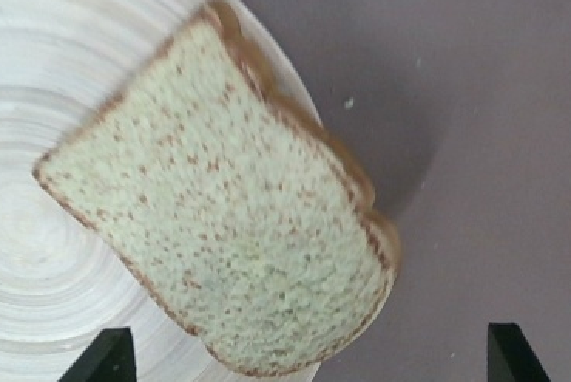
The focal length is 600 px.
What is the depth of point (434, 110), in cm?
28.8
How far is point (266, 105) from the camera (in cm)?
22.3
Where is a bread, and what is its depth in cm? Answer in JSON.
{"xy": [221, 194], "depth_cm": 23.9}
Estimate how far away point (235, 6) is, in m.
0.239
